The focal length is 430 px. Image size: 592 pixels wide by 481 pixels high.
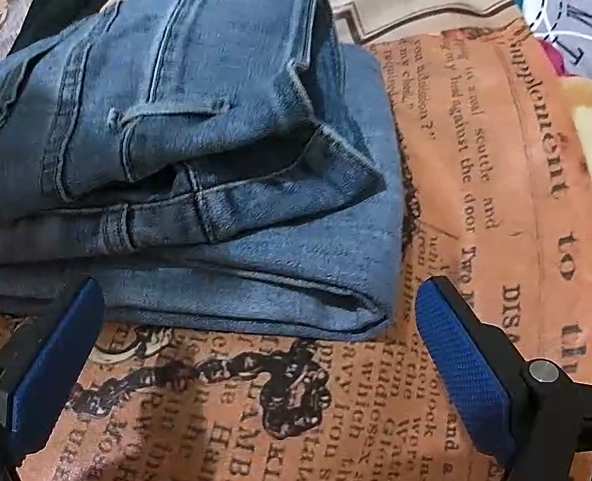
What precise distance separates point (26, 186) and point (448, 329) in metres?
0.149

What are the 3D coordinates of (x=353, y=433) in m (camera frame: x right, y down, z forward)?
(0.022, 0.072, 0.147)

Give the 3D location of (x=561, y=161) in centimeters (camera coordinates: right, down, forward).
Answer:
(14.1, -3.6, 19.5)

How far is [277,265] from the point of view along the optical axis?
15.3 cm

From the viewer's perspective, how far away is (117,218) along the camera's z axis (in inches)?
5.70

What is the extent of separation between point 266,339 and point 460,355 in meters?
0.083

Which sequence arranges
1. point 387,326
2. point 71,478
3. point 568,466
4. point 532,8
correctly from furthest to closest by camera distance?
point 532,8 > point 387,326 > point 71,478 > point 568,466

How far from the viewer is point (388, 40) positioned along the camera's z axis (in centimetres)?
28.8

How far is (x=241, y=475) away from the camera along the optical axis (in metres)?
0.126

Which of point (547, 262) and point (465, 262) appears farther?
point (465, 262)

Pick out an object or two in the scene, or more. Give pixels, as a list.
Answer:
- jeans (158, 154)

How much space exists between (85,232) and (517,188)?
0.205 meters

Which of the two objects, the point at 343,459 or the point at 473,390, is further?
the point at 343,459

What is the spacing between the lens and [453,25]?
0.905ft

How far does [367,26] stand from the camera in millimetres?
298

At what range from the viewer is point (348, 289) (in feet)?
0.501

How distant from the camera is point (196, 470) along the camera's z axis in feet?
0.406
